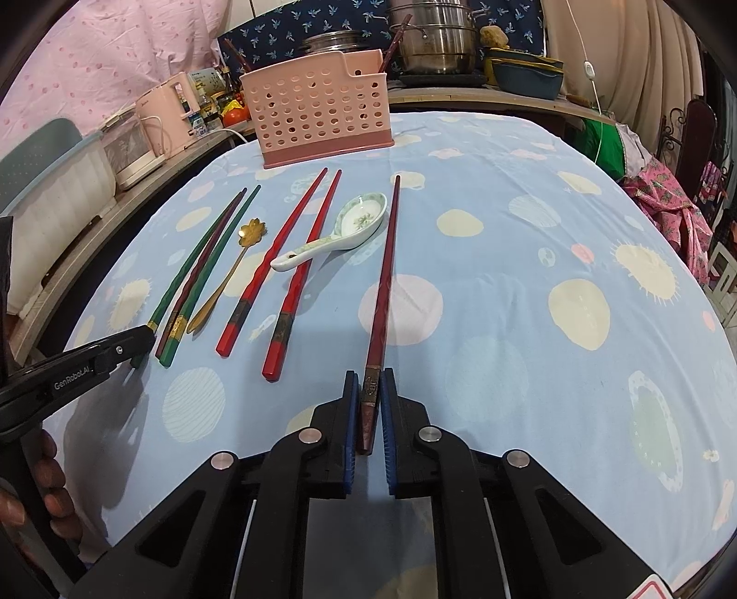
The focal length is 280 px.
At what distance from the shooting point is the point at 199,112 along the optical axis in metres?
0.670

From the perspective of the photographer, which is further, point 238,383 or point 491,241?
point 491,241

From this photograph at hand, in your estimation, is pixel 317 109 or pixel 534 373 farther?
pixel 317 109

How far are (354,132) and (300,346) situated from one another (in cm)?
30.7

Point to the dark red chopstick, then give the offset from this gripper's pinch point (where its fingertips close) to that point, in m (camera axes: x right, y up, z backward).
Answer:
(385,272), offset (0.008, 0.059, -0.042)

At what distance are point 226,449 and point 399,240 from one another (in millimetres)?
164

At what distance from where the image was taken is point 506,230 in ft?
0.600

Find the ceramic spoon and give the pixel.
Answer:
(355,226)

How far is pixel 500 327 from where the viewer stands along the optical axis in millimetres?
135

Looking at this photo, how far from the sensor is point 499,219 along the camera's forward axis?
0.192 meters

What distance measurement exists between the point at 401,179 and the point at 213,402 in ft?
0.798

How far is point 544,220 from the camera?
0.612 ft

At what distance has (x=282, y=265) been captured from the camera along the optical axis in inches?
5.56

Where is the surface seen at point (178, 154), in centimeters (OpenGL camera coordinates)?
(-54.1, 43.6, -57.7)

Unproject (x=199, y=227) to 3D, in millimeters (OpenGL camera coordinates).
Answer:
(-192, 92, -269)

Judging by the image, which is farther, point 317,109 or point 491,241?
point 317,109

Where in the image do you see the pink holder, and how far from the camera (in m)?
[318, 106], 0.290 m

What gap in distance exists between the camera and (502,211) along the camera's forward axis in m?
0.199

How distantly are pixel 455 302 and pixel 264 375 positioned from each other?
0.107 metres

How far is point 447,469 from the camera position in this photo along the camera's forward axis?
0.198 ft
